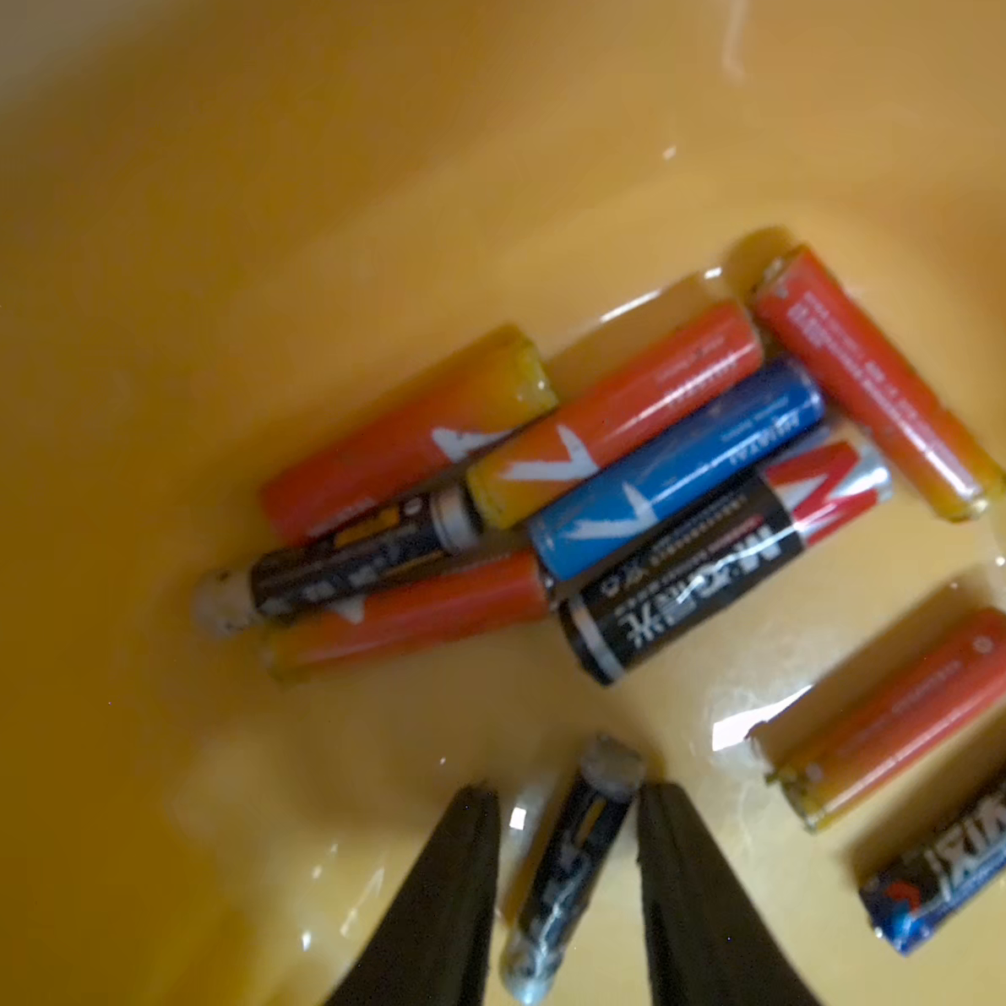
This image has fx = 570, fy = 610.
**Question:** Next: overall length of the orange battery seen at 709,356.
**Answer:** 4.3cm

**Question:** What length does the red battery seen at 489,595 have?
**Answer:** 4.3cm

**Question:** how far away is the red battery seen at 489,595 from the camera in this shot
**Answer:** 8.0cm

